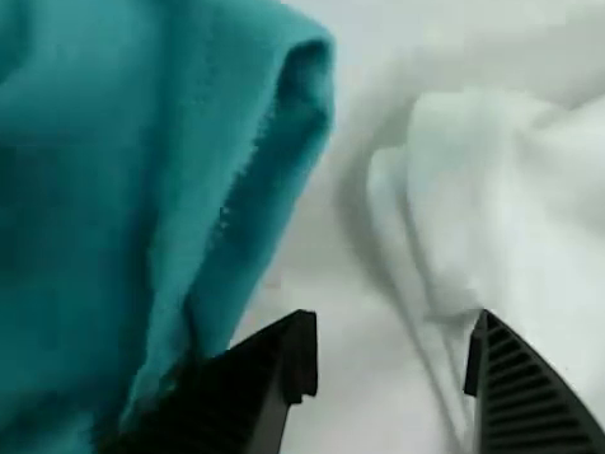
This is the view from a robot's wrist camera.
(1) Depth of the teal shirt at <89, 197> from the viewer (cm)? No need to be exact. Don't use digits.
Solution: ten centimetres
(2) Compute the depth of the white shirt at <596, 197> in camera coordinates. Use cm. No need to be exact. Don't use digits.
Solution: twelve centimetres
(3) Estimate the distance between the camera and the spot at pixel <280, 370>. Use cm. No need to be exact. Don't use digits.
Solution: eleven centimetres
(4) What's the distance between the teal shirt at <89, 197> and the white shirt at <596, 197> (cm)? No need to be exact. Don't use digits.
Solution: ten centimetres
(5) what is distance of the spot at pixel <84, 131> to the camera
Use cm. No need to be exact. Don't use digits.
Solution: nine centimetres
(6) The spot at pixel <371, 178>: less than 6 centimetres from camera?
Solution: no
